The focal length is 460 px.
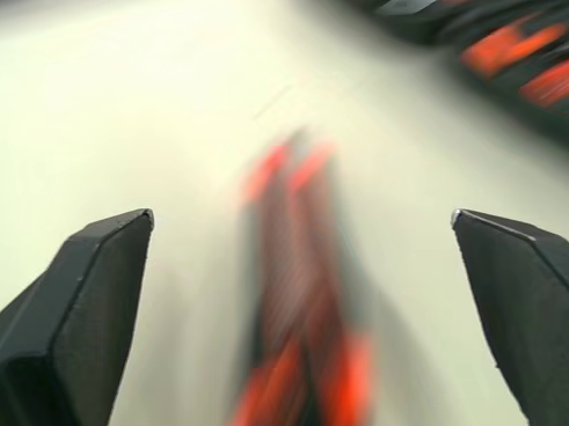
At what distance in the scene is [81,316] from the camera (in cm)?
6.4

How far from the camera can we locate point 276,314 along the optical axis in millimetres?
139

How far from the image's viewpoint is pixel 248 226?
0.554ft

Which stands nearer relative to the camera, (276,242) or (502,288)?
(502,288)

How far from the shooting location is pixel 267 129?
0.703 ft

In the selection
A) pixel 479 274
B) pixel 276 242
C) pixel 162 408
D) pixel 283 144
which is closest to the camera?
pixel 479 274

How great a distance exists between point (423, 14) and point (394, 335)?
0.628 ft

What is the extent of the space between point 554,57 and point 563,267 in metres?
0.201

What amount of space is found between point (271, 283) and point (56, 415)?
0.090 meters

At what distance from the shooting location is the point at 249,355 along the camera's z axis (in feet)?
0.442

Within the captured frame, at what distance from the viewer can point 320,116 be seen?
0.724 feet

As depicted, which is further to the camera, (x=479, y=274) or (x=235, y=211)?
(x=235, y=211)

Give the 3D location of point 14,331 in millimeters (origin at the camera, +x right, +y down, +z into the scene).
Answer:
(-36, 16, 59)

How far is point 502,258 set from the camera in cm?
8.6

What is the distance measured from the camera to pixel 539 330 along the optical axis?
0.074m

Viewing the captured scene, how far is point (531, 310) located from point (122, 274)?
70 mm

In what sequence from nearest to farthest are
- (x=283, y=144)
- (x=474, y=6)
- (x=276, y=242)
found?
(x=276, y=242) < (x=283, y=144) < (x=474, y=6)

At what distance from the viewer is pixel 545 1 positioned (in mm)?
262

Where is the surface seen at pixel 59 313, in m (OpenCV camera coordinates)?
(-0.031, 0.014, 0.061)

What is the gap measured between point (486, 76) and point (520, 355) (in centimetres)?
18.7

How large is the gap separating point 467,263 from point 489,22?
0.196 meters

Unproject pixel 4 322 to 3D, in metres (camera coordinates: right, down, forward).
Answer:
(-0.039, 0.015, 0.061)

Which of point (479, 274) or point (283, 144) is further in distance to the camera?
point (283, 144)
